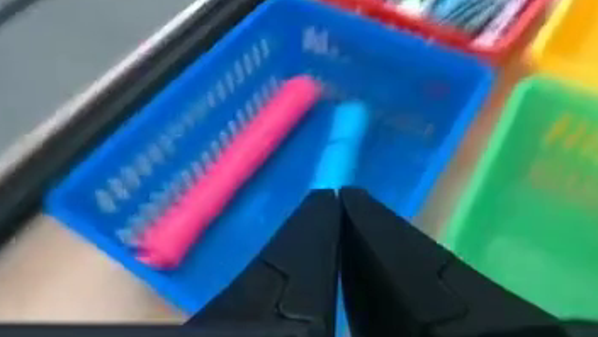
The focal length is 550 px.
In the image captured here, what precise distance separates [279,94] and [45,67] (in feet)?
4.986

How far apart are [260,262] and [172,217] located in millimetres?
171

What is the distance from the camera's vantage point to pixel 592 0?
1.017 ft

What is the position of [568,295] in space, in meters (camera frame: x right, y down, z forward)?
(0.109, 0.051, 0.229)

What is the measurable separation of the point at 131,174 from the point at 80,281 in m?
0.059

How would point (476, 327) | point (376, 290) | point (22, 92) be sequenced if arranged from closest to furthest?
1. point (476, 327)
2. point (376, 290)
3. point (22, 92)

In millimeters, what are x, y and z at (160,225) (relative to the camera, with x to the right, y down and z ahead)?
(-59, 24, 235)

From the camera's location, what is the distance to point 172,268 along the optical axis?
238mm

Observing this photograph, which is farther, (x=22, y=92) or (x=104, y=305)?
(x=22, y=92)

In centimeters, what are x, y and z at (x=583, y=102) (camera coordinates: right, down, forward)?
(11.5, -2.7, 22.1)

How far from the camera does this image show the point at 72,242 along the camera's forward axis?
0.826 ft

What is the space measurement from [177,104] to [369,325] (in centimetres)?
16.0

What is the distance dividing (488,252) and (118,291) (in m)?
0.159

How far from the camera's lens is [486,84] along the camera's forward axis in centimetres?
22.7

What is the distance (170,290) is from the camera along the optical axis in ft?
0.595

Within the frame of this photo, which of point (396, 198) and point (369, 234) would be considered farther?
point (396, 198)

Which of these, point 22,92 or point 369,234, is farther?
point 22,92

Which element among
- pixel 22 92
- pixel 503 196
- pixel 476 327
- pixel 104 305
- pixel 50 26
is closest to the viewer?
pixel 476 327

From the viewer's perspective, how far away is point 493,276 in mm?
234

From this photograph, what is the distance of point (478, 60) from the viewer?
246 millimetres

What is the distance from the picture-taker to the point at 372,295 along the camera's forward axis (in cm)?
8.1

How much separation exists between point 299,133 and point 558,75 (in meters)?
0.123

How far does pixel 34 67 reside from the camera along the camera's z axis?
158.3 centimetres
